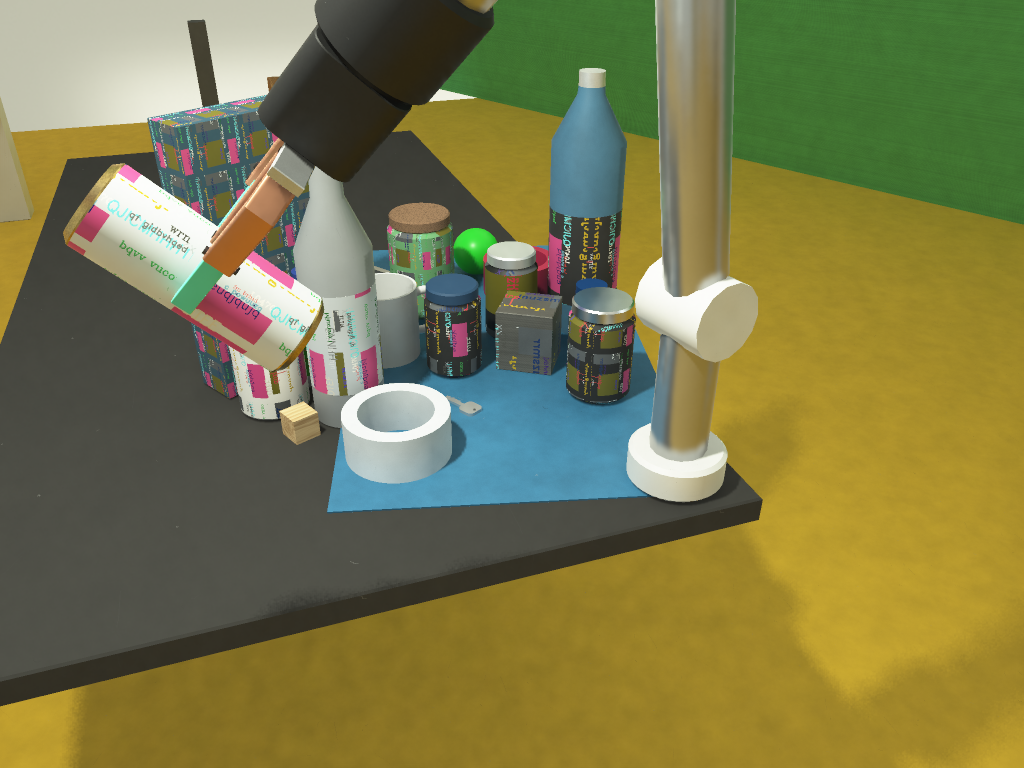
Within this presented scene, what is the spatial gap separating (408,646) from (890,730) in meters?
0.838

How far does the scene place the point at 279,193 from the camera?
1.268 ft

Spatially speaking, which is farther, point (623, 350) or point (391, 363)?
point (391, 363)

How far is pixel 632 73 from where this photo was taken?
4.534 m

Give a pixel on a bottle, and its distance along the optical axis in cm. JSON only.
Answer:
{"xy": [585, 192], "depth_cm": 97.0}

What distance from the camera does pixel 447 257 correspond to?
1.072 metres

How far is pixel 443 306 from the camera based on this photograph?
92.7 cm

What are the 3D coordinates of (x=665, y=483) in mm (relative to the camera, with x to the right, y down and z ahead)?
(140, 91, 769)

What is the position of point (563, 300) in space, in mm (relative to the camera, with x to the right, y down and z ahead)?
(64, -104, 1049)

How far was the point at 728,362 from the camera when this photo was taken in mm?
2468

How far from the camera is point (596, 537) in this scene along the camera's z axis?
74.3 cm

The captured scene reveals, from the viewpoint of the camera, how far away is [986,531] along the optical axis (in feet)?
6.008

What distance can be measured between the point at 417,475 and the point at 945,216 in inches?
135.19

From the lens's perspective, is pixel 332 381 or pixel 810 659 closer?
pixel 332 381

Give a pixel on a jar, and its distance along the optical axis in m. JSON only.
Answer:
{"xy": [600, 345], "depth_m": 0.881}

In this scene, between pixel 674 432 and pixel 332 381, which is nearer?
pixel 674 432

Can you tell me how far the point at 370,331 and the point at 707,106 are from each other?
0.401 metres

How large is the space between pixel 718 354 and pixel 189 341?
0.671 m

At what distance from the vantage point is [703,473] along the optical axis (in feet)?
2.509
